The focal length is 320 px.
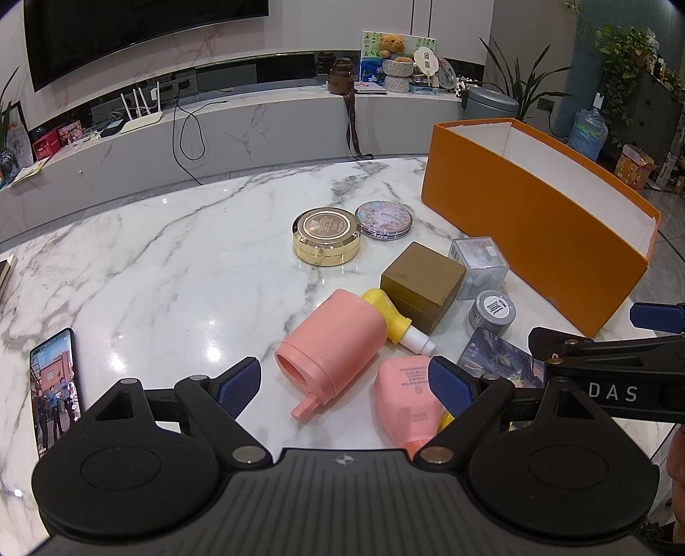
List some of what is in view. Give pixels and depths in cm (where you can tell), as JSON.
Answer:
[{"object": "pink cylinder", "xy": [334, 342], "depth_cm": 21.4}, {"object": "pink bottle", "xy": [407, 392], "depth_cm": 19.9}, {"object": "yellow dropper bottle", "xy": [391, 314]}]

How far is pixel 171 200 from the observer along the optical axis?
1.403ft

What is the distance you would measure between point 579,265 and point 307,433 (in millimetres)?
296

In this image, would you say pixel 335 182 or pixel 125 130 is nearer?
pixel 335 182

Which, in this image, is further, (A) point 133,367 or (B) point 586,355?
(A) point 133,367

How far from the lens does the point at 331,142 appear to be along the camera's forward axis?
132.6cm

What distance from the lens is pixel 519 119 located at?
1.432 meters

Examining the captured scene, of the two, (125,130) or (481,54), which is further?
(481,54)

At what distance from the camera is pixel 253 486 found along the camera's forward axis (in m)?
0.050

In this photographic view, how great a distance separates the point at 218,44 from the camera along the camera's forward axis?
105.0 centimetres

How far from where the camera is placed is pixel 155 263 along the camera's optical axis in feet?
1.099

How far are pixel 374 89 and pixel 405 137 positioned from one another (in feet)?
0.903

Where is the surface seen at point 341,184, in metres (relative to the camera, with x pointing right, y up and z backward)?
(-0.005, 0.150, -0.453)

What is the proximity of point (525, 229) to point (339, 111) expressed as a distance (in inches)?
46.20

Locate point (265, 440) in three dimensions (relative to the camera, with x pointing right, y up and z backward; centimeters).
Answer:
(-5.8, -11.4, -21.3)

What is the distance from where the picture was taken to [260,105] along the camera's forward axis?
44.08 inches

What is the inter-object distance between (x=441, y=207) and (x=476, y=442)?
1.234 ft

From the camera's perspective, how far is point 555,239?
272 mm
